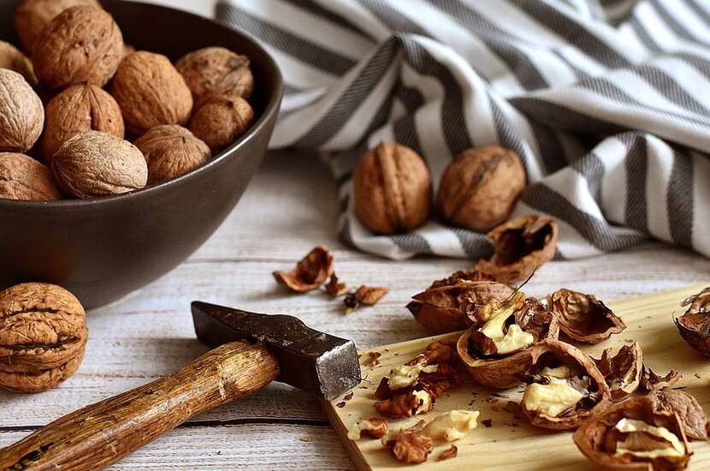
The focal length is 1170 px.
Question: Need depth of the weathered hammer head at (286, 343) from the camera.
(A) 21.8 cm
(B) 10.0 cm
(C) 47.5 cm
Answer: C

Question: Estimate the depth separation of the walnut shell half at (520, 247) relative to the whole walnut at (98, 165).
(A) 32.8 cm
(B) 18.8 cm
(C) 10.8 cm
(D) 6.2 cm
Answer: C

Question: Please report the distance between the lens and the surface at (594, 186).
(A) 271.7 cm
(B) 129.2 cm
(C) 61.4 cm
Answer: C

Question: Quick one: depth of the surface at (325, 372)?
(A) 46.7 cm
(B) 70.8 cm
Answer: A

Question: Give me the range from the camera to the surface at (644, 13).
(A) 70.6 cm
(B) 46.1 cm
Answer: A

Question: Given 70 cm, is the surface at (31, 131) nearer the camera than that?
(A) Yes
(B) No
Answer: A

